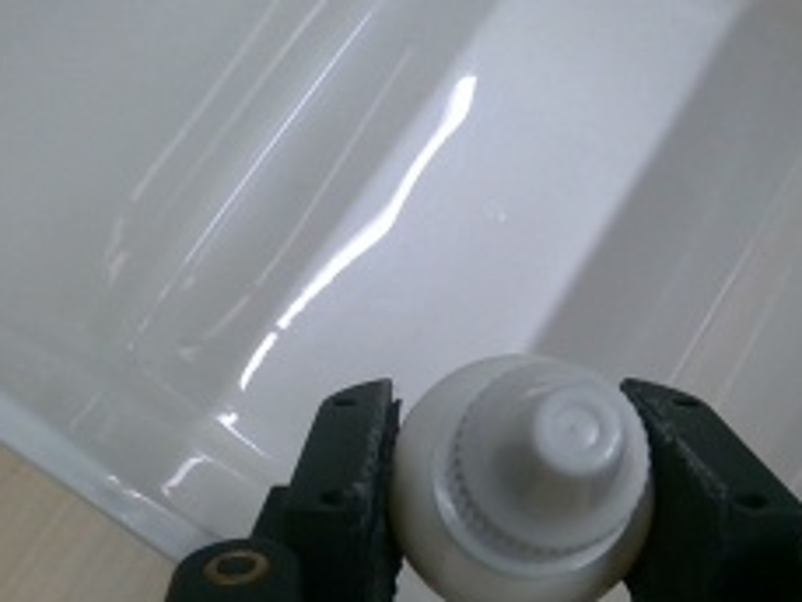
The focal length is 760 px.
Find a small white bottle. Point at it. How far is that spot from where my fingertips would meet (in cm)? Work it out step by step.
Where the fingertips would meet: pixel (506, 442), depth ~ 11.4 cm
Small white bottle: pixel (523, 505), depth ~ 8.0 cm
Ahead = object depth - fingertip depth = 8.0 - 11.4 = -3.4 cm
Right of the fingertips ~ -0.1 cm
Down from the fingertips ~ 0.4 cm
Total distance = sqrt(ahead**2 + right**2 + down**2) = sqrt((-3.4)**2 + (-0.1)**2 + 0.4**2) = 3.4 cm
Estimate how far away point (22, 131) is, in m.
0.177
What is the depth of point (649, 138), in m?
0.251
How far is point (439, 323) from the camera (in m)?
0.239
